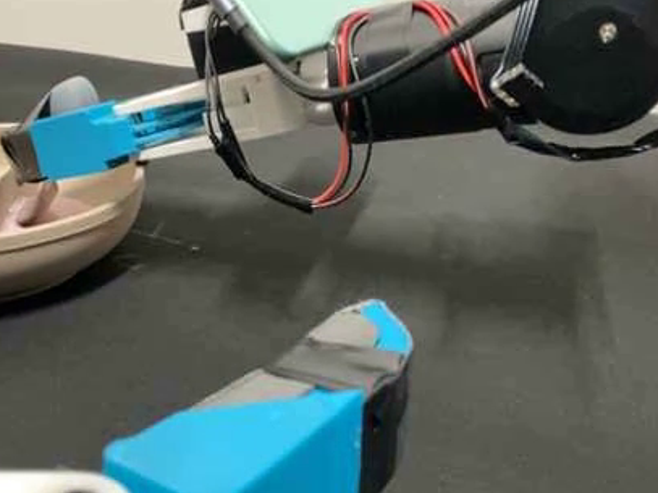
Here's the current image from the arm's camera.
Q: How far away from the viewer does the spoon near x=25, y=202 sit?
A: The depth is 43.0 cm.
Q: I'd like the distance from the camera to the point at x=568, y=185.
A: 51.2 cm from the camera.
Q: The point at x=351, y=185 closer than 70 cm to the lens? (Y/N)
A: Y
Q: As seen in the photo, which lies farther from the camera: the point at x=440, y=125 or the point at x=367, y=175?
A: Probably the point at x=367, y=175.
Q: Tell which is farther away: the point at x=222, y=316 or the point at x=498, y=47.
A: Probably the point at x=222, y=316.
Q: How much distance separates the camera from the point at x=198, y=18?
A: That's 32.4 cm.
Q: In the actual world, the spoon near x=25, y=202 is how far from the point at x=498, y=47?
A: They're about 29.7 cm apart.
